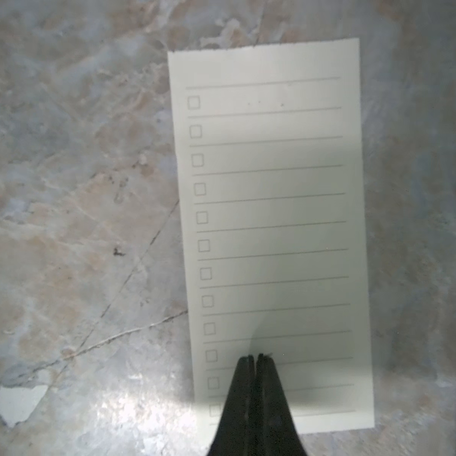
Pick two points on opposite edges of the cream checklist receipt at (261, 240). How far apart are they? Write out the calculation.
Real size ≈ 6.9 cm
Edges: (183, 247), (365, 233)
Size in pixels = √((365 − 183)² + (247 − 233)²) = 183 px
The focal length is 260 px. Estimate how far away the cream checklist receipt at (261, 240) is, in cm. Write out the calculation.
Depth = focal length × real size ÷ size in pixels = 260 × 6.9 ÷ 183 = 9.8 cm
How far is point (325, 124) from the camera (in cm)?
9.5
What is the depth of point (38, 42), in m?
0.09
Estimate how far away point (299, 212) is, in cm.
9.6
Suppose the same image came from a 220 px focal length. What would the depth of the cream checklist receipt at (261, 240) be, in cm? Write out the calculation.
Depth = focal length × real size ÷ size in pixels = 220 × 6.9 ÷ 183 = 8.3 cm
